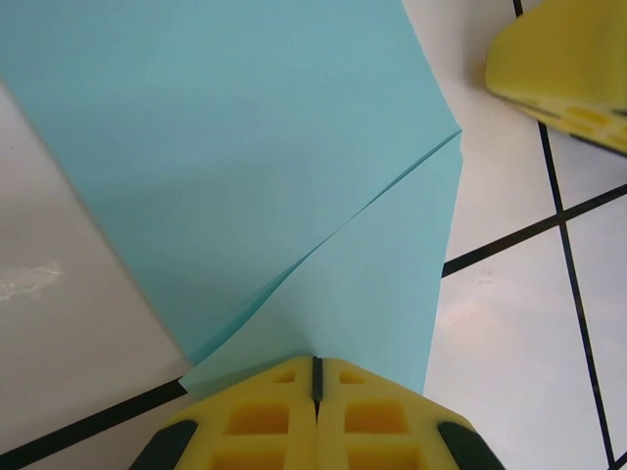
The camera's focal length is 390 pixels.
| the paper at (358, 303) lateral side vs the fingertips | Right. |
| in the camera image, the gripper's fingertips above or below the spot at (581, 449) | Above. |
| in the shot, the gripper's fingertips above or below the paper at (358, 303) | Below. |
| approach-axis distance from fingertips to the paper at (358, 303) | 1.5 centimetres. |
